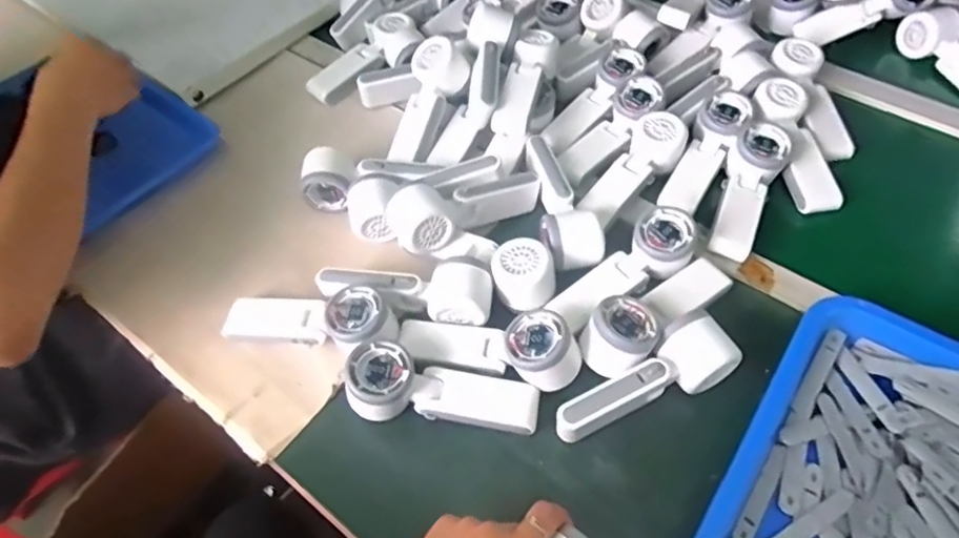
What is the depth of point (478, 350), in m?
0.50
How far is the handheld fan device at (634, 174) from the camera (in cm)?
64.6
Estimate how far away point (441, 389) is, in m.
0.49
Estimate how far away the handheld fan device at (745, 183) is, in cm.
62.2
